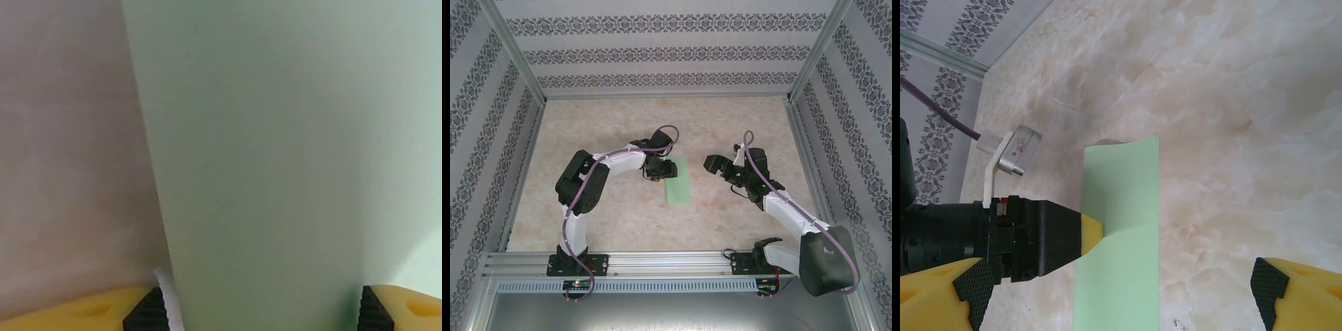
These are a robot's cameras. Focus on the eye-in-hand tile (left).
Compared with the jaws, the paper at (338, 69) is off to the right.
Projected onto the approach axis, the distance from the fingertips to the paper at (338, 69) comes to 17 millimeters.
